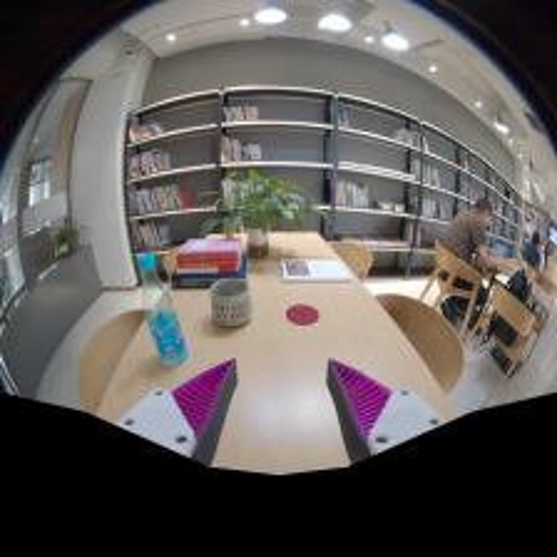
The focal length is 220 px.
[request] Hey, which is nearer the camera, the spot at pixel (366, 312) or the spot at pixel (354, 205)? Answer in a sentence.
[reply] Of the spot at pixel (366, 312) and the spot at pixel (354, 205), the shallower in depth is the spot at pixel (366, 312).
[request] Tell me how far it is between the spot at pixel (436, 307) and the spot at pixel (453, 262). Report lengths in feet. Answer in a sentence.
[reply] The spot at pixel (453, 262) lies at a distance from the spot at pixel (436, 307) of about 1.2 ft.
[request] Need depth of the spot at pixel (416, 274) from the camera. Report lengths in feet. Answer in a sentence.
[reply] The camera depth at the spot at pixel (416, 274) is 8.1 ft.
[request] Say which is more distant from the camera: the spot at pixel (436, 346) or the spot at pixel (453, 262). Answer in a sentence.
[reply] Between the spot at pixel (436, 346) and the spot at pixel (453, 262), the greater distance from the camera belongs to the spot at pixel (453, 262).
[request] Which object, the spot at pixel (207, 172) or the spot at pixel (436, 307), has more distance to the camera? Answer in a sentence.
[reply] In this photo, of the spot at pixel (207, 172) and the spot at pixel (436, 307), the more distant one is the spot at pixel (207, 172).
